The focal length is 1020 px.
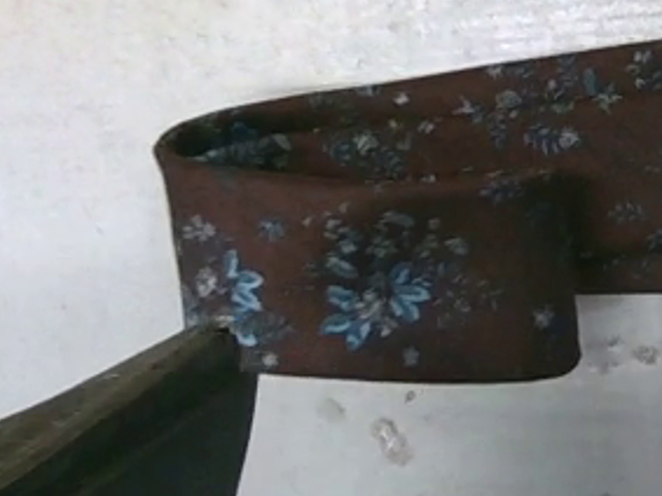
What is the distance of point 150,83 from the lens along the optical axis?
0.261 meters

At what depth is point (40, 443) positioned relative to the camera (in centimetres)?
10.5

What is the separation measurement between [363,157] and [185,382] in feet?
0.350

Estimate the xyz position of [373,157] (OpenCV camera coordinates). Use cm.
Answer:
(1.0, -2.0, 22.6)

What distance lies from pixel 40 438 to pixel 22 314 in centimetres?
18.6

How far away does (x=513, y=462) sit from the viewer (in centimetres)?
22.8

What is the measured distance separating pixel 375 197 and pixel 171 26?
0.319ft

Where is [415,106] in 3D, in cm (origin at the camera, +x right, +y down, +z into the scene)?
(1.9, -3.1, 22.5)

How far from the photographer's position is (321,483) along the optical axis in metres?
0.251

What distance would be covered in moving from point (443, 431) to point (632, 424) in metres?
0.045

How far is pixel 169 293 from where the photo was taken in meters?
0.265

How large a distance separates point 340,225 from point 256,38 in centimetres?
7.8

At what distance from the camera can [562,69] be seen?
0.208m

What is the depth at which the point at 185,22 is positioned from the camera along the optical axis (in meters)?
0.255

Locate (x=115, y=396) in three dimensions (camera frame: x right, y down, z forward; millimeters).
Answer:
(-23, 16, 119)

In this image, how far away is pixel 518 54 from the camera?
218 mm

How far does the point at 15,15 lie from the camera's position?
0.908ft
